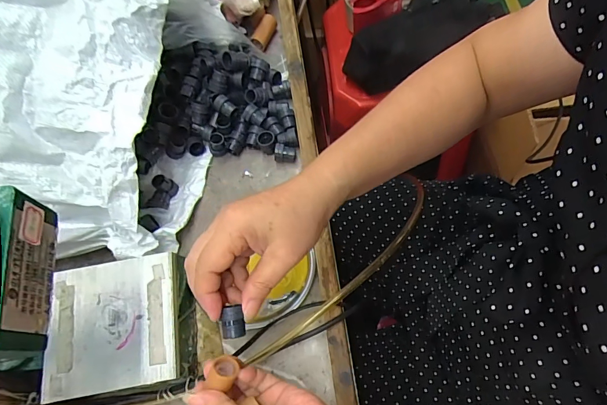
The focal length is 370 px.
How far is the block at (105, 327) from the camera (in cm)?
36.8
